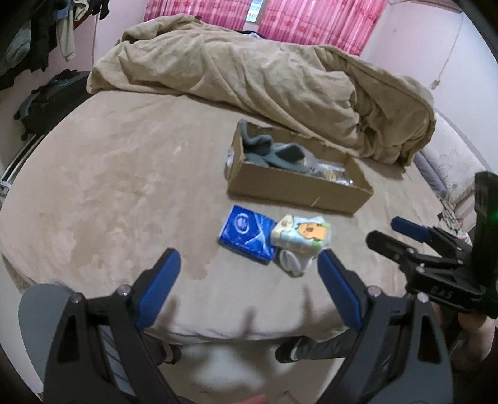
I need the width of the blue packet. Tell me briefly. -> Something like 2.4in.
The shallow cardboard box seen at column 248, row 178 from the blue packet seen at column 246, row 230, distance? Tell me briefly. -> Close to 2.8in.
